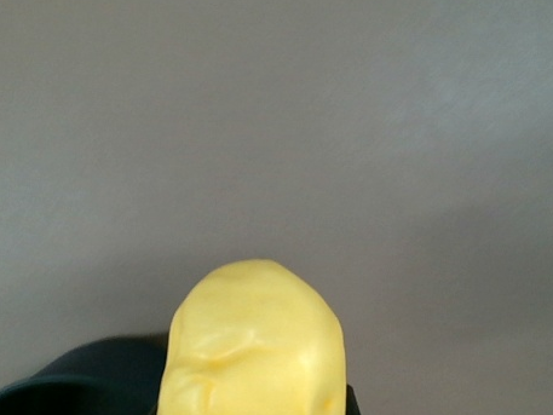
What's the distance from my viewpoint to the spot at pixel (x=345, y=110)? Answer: 32.9 cm
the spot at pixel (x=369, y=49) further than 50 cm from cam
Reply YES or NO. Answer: NO
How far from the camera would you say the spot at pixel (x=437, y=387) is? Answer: 33.2 cm
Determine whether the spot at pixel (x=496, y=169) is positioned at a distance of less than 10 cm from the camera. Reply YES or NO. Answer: NO
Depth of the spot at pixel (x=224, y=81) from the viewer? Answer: 33.3 cm
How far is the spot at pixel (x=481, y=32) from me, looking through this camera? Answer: 32.1 cm
